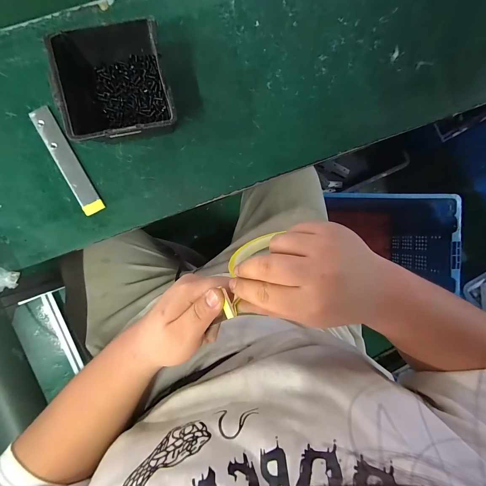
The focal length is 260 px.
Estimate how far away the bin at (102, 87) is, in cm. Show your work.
Opposite edges: (52, 91), (163, 73)
True size ≈ 13.3 cm
Size in pixels = √((163 - 52)² + (91 - 73)²) = 112 px
Depth = focal length · true size / size in pixels = 260 · 13.3 / 112 = 30.9 cm
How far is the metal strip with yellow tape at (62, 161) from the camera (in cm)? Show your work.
Opposite edges: (36, 109), (96, 212)
True size ≈ 15.5 cm
Size in pixels = √((96 - 36)² + (212 - 109)²) = 119 px
Depth = focal length · true size / size in pixels = 260 · 15.5 / 119 = 33.9 cm
